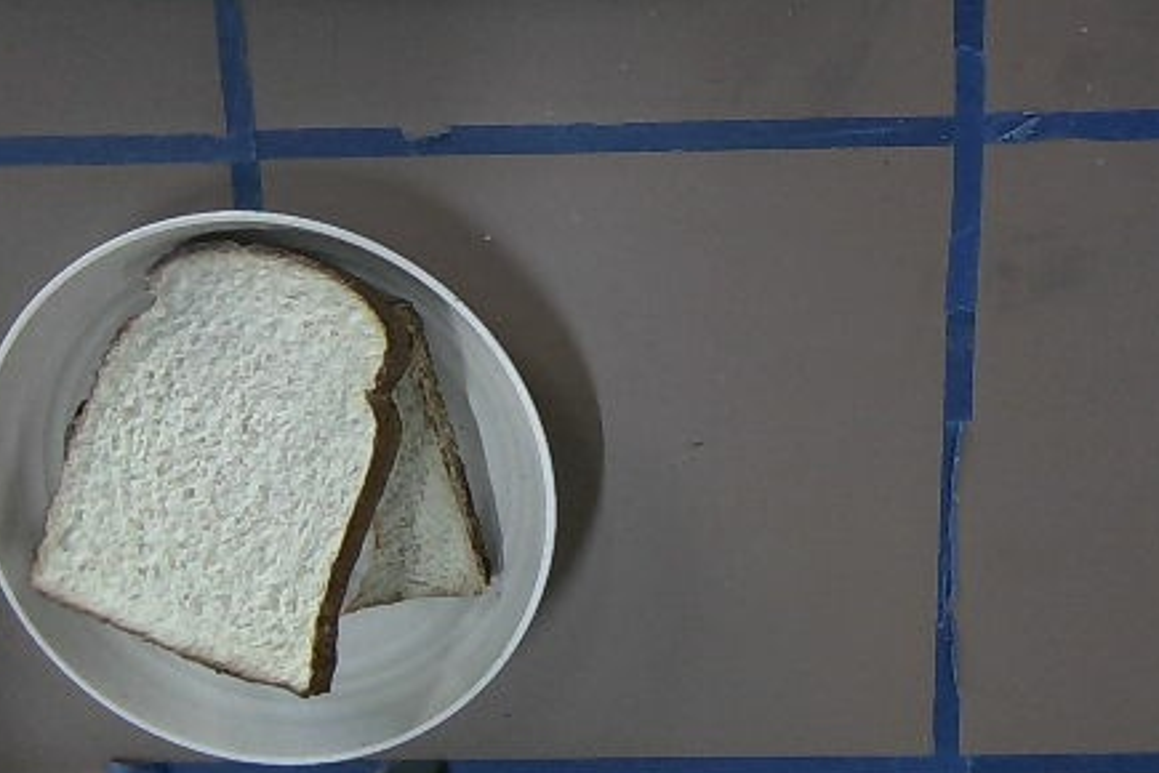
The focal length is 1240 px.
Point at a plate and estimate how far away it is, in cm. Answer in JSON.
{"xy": [419, 657], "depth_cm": 45.0}
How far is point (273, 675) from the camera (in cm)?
39.7
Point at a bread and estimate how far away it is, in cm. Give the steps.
Location: (235, 427)
Edges: (173, 649), (288, 255)
Size in the image = √((288 − 173)² + (649 − 255)²) = 410 px
Real size ≈ 13.3 cm
Depth = focal length × real size ÷ size in the image = 1240 × 13.3 ÷ 410 = 40.2 cm
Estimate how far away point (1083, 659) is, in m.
0.459
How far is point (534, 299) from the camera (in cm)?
43.1
